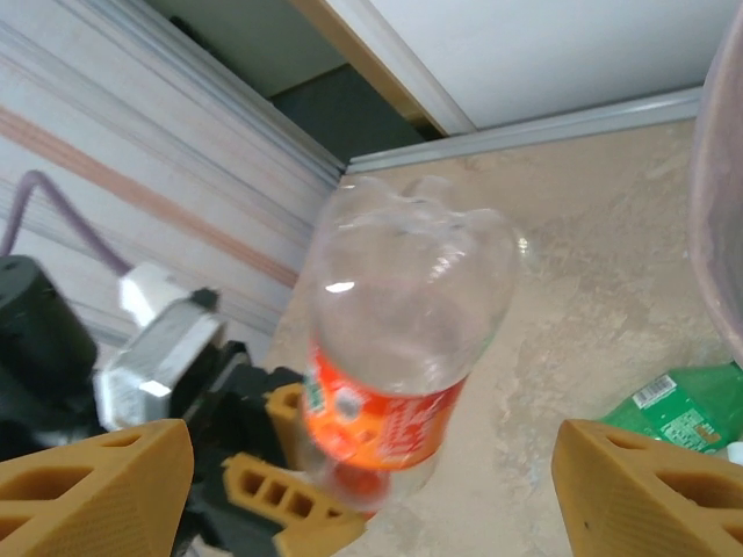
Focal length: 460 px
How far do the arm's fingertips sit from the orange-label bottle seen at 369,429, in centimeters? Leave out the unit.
5.4
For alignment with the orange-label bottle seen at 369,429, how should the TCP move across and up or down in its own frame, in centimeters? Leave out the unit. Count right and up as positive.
[-0.1, -3.7]
